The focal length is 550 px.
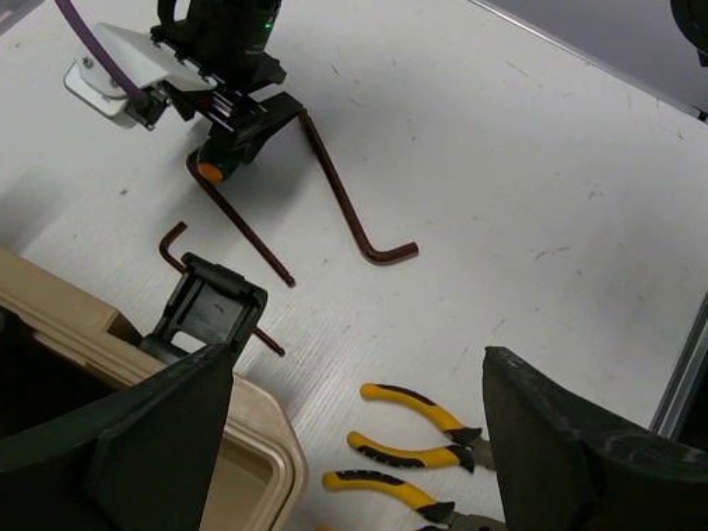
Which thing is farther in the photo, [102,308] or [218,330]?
[218,330]

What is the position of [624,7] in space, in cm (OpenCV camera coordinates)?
(28.0, -26.6, 56.6)

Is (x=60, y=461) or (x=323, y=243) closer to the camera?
(x=60, y=461)

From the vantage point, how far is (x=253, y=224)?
48.5 cm

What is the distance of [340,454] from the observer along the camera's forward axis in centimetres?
40.7

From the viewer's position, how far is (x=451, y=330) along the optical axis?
45.1 centimetres

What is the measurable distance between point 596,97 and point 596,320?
245 millimetres

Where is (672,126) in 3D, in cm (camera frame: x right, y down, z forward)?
(32.2, -14.1, 54.8)

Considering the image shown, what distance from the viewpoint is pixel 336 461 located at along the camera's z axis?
15.94 inches

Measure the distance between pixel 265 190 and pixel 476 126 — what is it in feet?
0.699

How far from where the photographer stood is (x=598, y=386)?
435 mm

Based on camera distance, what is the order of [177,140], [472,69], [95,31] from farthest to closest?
[472,69] → [177,140] → [95,31]

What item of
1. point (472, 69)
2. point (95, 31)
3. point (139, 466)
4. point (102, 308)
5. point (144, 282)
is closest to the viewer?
point (139, 466)

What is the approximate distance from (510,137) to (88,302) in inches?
16.16

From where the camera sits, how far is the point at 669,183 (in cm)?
51.9

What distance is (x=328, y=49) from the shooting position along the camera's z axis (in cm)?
57.0

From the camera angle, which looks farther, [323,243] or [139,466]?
[323,243]

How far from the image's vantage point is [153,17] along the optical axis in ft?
1.899

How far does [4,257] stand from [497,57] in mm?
487

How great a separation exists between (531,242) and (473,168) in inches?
3.51

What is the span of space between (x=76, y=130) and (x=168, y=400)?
0.489 m

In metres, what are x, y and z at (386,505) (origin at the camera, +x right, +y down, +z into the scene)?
(0.024, 0.176, 0.393)

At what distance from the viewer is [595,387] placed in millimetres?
434
